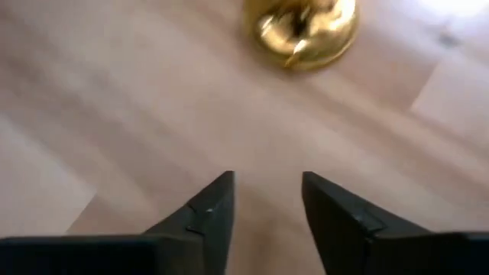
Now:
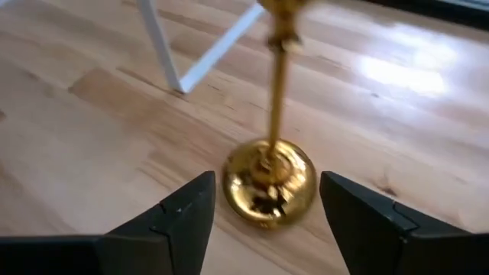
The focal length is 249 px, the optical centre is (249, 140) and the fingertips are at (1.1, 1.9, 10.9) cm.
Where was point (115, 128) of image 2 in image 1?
out of view
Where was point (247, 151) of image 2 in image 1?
out of view
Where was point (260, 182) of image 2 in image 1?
[291, 4]
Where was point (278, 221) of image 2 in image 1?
[301, 55]
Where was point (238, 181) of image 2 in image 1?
[270, 19]
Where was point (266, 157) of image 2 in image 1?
out of view
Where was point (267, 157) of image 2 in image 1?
out of view
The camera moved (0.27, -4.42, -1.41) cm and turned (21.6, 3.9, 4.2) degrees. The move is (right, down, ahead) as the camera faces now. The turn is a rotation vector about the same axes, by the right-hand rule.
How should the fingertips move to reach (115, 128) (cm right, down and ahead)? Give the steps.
Same point in image 1: out of view, so can't triangulate
Estimated depth ≈ 20.8 cm
Right of the camera = (x - centre x) × depth / focal length = (115 - 249) × 20.8 / 249 = -11.2 cm
Down from the camera = (y - centre y) × depth / focal length = (128 - 140) × 20.8 / 249 = -1.0 cm
From the fingertips = (right, down, depth) - fingertips = (-11.2, -1.0, 20.8) - (1.1, 1.9, 10.9) = (-12.3, -2.9, 9.9) cm
Would the fingertips close on that exact spot? no
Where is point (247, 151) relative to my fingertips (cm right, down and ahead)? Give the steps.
Same point in image 1: out of view, so can't triangulate
Estimated depth ≈ 18.6 cm
Right of the camera = (x - centre x) × depth / focal length = (247 - 249) × 18.6 / 249 = -0.1 cm
Down from the camera = (y - centre y) × depth / focal length = (151 - 140) × 18.6 / 249 = 0.8 cm
From the fingertips = (right, down, depth) - fingertips = (-0.1, 0.8, 18.6) - (1.1, 1.9, 10.9) = (-1.2, -1.1, 7.7) cm
Would the fingertips close on that exact spot? no
